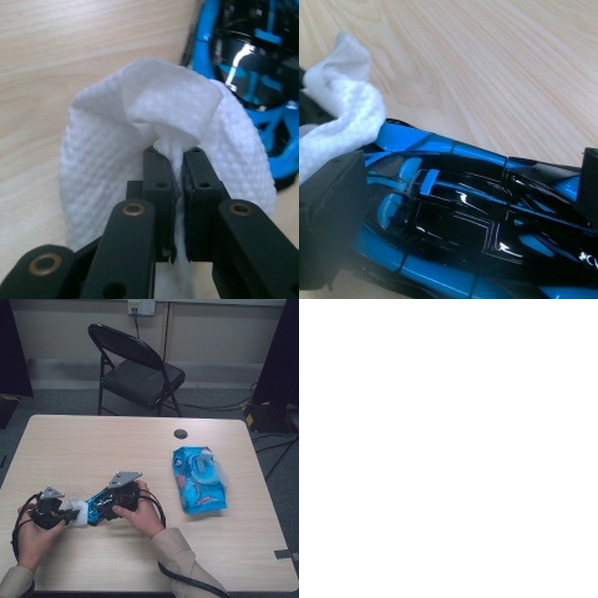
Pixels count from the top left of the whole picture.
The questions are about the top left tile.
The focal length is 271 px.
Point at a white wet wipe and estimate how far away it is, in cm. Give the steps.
Location: (119, 143)
Opposite edges: (60, 164), (253, 125)
Span in the image = sqrt((253 - 60)^2 + (164 - 125)^2) = 197 px
Physical span ≈ 6.6 cm
Distance = focal length * physical span / span in the image = 271 * 6.6 / 197 = 9.1 cm
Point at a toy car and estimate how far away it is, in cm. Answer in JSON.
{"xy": [262, 69], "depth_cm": 11.9}
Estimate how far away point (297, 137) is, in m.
0.112
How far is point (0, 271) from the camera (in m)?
0.095
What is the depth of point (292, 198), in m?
0.127
